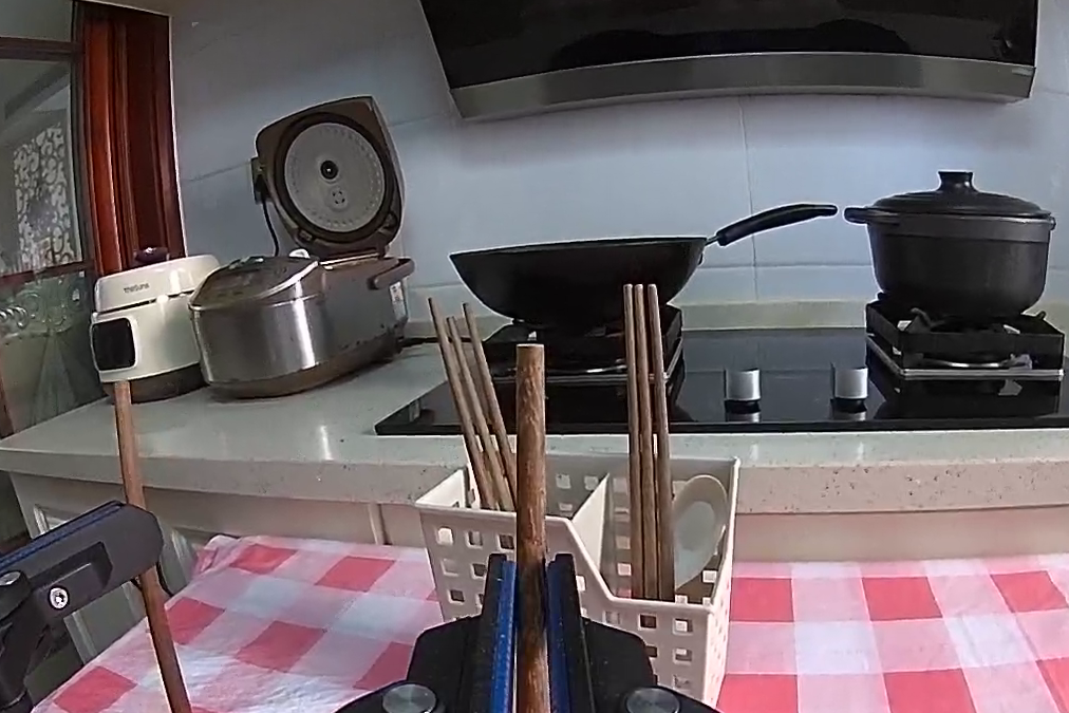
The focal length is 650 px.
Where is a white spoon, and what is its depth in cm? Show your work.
Position in the image: (704, 502)
Endpoints: (700, 475), (700, 573)
Apparent size = 573 - 475 = 98 px
True size ≈ 5.4 cm
Distance from the camera = focal length · true size / apparent size = 650 · 5.4 / 98 = 35.8 cm
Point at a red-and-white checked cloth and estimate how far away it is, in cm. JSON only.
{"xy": [1032, 688], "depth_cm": 29.0}
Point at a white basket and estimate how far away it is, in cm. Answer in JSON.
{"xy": [686, 631], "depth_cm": 28.6}
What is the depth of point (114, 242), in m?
1.197
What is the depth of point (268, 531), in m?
0.653
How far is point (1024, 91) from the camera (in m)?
0.679
